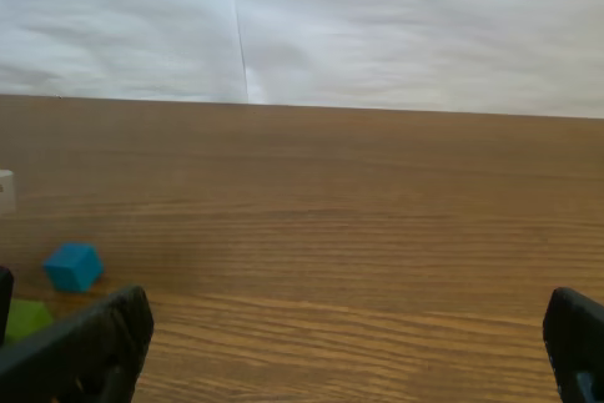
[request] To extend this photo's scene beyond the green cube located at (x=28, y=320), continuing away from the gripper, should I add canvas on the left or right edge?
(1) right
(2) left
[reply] 2
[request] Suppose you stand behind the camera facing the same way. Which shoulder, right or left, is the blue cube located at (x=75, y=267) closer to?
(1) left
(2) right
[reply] 1
